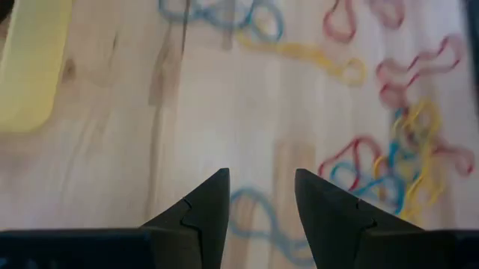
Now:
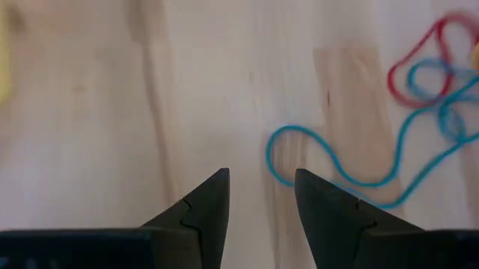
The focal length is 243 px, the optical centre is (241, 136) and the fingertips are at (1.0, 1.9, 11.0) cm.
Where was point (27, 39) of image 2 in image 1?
[73, 84]
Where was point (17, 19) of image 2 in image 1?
[71, 68]
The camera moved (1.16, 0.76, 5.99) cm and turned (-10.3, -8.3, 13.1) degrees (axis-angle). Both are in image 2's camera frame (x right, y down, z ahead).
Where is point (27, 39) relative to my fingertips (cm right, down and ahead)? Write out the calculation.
In image 1: (73, 84)
Lens distortion: small
Corrected for the turn = (73, 84) rotated by (10.3, 8.3, -13.1) degrees = (104, 78)
Disparity in x = 104 - 27 = 77 px
Pixels from centre = 104 - 241 = -137 px
Depth = (focal length × move right - pixels from centre × move ahead) / disparity = (243 × 1.16 - (-137) × 5.99) / 77 = (281.88 - (-820.63)) / 77 = 1102.51 / 77 = 14.3 cm
Right of the camera ≈ -12.8 cm
Down from the camera ≈ -5.8 cm
From the fingertips = (right, down, depth) - fingertips = (-12.8, -5.8, 14.3) - (1.0, 1.9, 11.0) = (-13.8, -7.7, 3.3) cm
Between the fingers? no
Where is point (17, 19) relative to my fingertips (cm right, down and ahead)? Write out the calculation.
In image 1: (71, 68)
Lens distortion: small
Corrected for the turn = (71, 68) rotated by (10.3, 8.3, -13.1) degrees = (97, 63)
Disparity in x = 97 - 17 = 80 px
Pixels from centre = 97 - 241 = -144 px
Depth = (focal length × move right - pixels from centre × move ahead) / disparity = (243 × 1.16 - (-144) × 5.99) / 80 = (281.88 - (-862.56)) / 80 = 1144.44 / 80 = 14.3 cm
Right of the camera ≈ -13.3 cm
Down from the camera ≈ -7.0 cm
From the fingertips = (right, down, depth) - fingertips = (-13.3, -7.0, 14.3) - (1.0, 1.9, 11.0) = (-14.3, -8.9, 3.3) cm
Between the fingers? no
